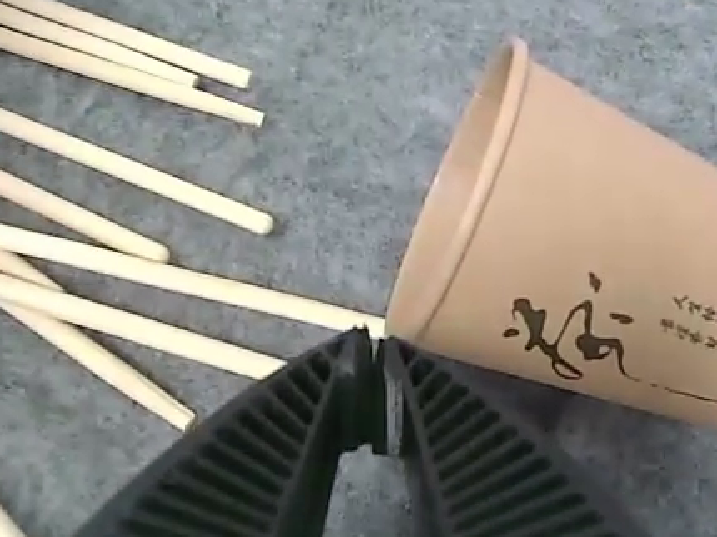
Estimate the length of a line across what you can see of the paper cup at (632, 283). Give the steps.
True size ~ 4.8 cm
Endpoints: (582, 392), (694, 153)
Size in the image = sqrt((694 - 582)**2 + (392 - 153)**2) = 264 px
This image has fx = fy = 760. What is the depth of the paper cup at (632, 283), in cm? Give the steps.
Distance from the camera = focal length * true size / size in the image = 760 * 4.8 / 264 = 13.8 cm
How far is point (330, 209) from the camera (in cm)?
17.3
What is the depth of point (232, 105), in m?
0.176
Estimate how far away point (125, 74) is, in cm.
17.4
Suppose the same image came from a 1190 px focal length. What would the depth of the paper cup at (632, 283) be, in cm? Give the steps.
Distance from the camera = focal length * true size / size in the image = 1190 * 4.8 / 264 = 21.6 cm
